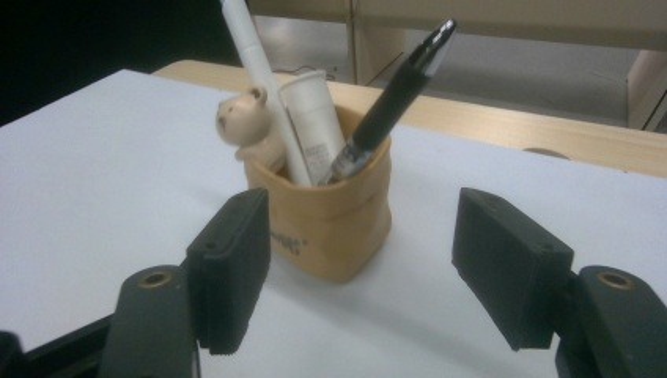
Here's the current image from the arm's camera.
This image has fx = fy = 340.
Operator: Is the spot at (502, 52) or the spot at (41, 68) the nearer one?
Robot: spot at (41, 68)
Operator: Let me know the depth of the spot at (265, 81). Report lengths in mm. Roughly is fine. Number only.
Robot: 170
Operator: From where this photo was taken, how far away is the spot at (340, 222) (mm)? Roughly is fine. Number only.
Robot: 166
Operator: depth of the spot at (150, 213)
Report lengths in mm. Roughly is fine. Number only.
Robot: 262
